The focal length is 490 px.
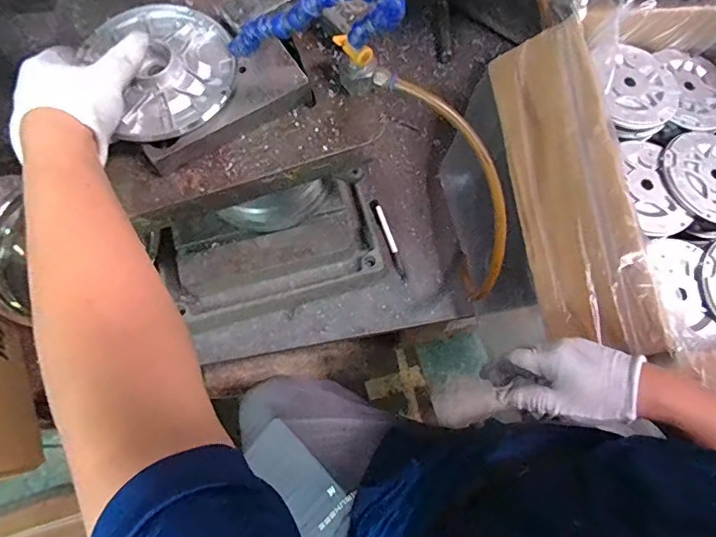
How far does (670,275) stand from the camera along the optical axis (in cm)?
56.0

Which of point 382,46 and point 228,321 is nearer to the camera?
point 228,321

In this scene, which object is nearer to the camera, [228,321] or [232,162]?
[232,162]

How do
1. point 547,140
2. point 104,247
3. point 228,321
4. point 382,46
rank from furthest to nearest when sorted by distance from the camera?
point 382,46
point 228,321
point 547,140
point 104,247

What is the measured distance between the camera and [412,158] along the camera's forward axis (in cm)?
79.6

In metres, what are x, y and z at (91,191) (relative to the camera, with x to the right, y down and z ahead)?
(-0.180, -0.052, 0.345)

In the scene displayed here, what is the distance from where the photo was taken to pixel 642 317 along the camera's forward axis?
1.632 feet

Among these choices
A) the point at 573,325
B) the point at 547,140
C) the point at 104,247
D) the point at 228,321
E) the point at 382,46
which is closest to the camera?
the point at 104,247

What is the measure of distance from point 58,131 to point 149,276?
0.374 ft

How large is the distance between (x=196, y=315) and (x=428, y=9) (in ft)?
2.15

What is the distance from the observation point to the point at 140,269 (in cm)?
34.6

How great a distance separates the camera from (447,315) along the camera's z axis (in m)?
0.72

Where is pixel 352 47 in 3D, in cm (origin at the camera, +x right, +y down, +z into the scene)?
(-0.4, -18.7, 41.8)

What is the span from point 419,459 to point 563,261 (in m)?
0.29

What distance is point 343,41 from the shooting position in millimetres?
424

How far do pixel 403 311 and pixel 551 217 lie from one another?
0.816 feet

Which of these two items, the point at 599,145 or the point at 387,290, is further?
the point at 387,290

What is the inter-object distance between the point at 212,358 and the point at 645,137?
65.9 cm

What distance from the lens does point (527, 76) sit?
632 millimetres

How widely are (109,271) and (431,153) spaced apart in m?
0.59

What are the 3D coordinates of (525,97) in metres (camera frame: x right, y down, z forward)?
(0.219, -0.222, 0.629)

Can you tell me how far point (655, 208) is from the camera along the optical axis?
1.965 ft

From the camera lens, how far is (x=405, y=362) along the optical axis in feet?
4.06
